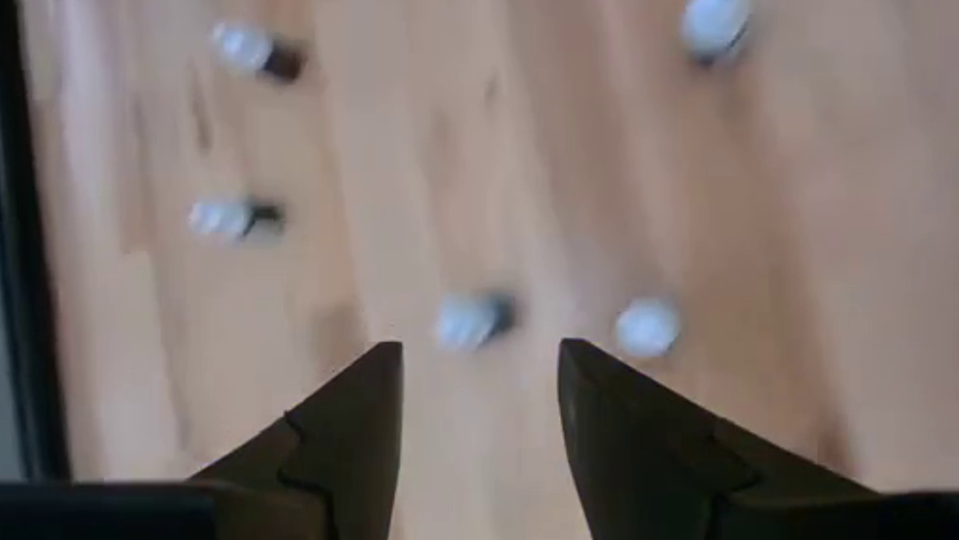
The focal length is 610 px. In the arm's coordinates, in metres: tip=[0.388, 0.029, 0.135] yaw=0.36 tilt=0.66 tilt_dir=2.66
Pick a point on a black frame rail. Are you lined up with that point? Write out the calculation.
Black frame rail: pixel (16, 202)
Where the gripper would land if lowered straight down: (625, 356)
Gap right in the picture ≈ -0.361 m
Gap up in the picture ≈ 0.093 m
Picture right, in the arm's axes = (cos(yaw), sin(yaw)) = (cos(0.36), sin(0.36)) = (0.936, 0.352)
Picture up, in the arm's axes = (-sin(yaw), cos(yaw)) = (-0.352, 0.936)
Move = gap right × picture right + gap up × picture up = -0.361 × (0.936, 0.352) + 0.093 × (-0.352, 0.936) = (-0.371, -0.040) m
Goal = tip + move = (0.388, 0.029) + (-0.371, -0.040) = (0.017, -0.011) m
Length of the move = √((-0.371)² + (-0.040)²) = 0.373 m
Lined up (within 0.02 m)? 0.373 ≥ 0.02, so no
